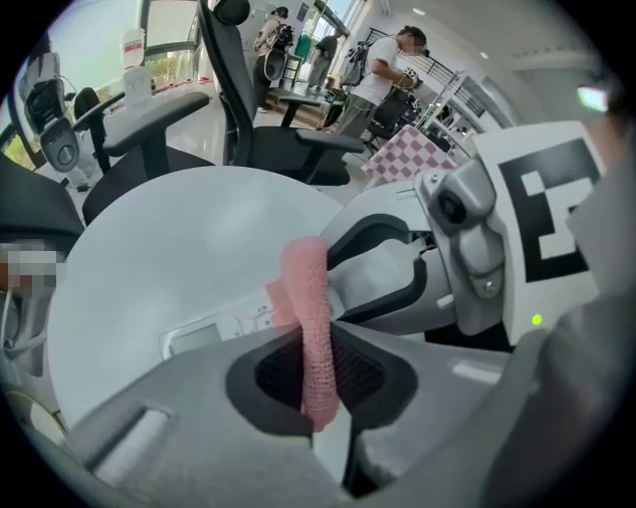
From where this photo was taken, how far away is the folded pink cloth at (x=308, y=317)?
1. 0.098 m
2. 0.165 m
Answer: 1
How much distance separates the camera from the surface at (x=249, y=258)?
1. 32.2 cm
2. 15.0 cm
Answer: 2
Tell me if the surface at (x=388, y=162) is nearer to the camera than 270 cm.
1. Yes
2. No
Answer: 1
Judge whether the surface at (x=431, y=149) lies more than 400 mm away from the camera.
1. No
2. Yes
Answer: 2
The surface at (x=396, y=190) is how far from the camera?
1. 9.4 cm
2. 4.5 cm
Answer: 1
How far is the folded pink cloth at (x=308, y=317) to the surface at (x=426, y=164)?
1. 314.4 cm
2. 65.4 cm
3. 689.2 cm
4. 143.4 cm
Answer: 4
